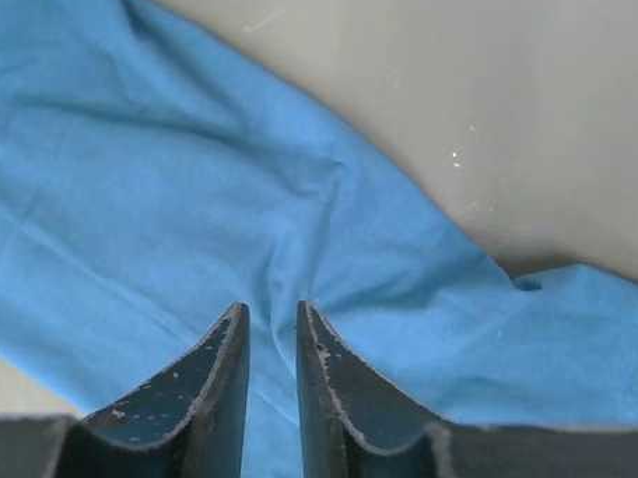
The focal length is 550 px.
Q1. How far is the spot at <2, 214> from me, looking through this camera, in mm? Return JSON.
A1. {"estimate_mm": 271}

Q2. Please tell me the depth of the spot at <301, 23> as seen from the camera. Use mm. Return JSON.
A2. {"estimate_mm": 265}

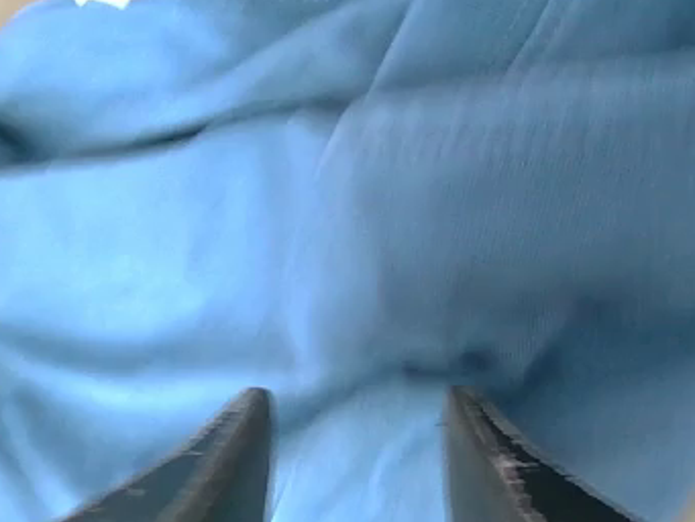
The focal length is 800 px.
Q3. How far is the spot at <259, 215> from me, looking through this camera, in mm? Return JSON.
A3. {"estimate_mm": 165}

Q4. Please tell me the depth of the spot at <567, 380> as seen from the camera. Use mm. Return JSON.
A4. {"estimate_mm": 134}

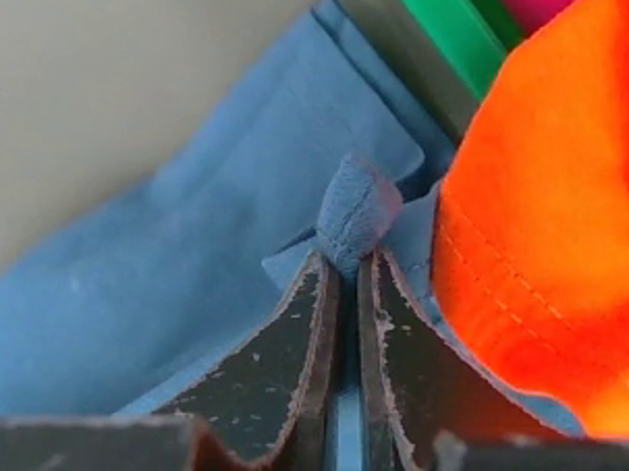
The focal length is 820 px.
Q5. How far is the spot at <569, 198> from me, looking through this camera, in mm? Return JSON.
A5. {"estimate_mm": 143}

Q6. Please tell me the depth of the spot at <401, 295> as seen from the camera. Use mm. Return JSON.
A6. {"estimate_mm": 118}

